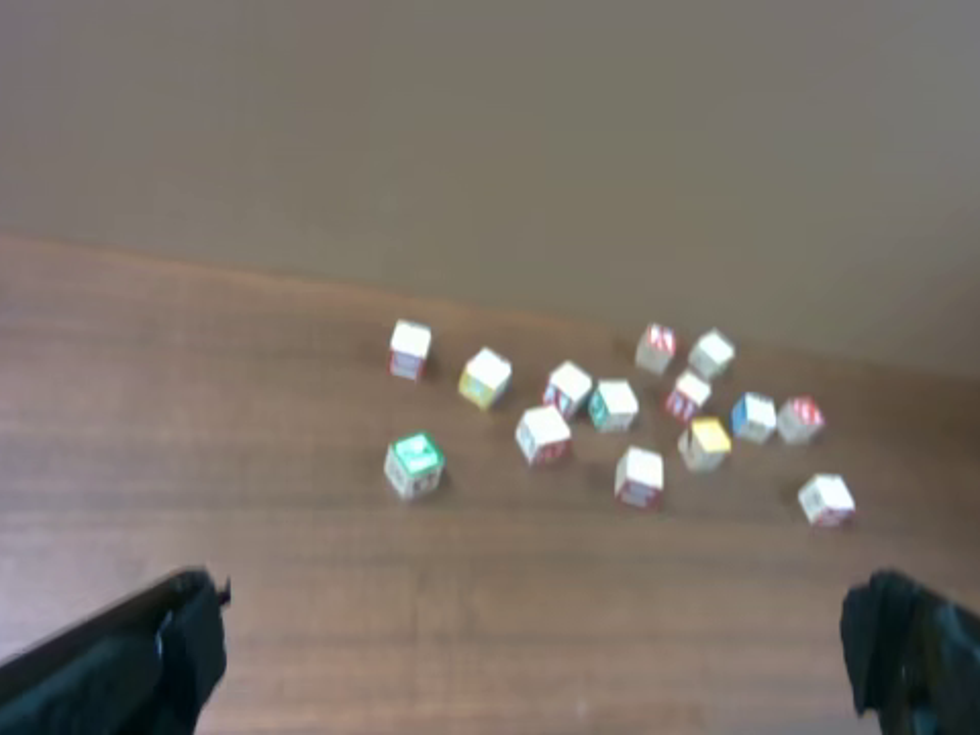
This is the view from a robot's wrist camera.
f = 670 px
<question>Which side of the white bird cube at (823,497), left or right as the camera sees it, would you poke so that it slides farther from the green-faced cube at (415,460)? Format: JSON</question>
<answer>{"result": "left"}</answer>
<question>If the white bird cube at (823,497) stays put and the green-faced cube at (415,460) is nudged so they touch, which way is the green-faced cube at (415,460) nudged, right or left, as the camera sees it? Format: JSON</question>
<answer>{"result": "right"}</answer>
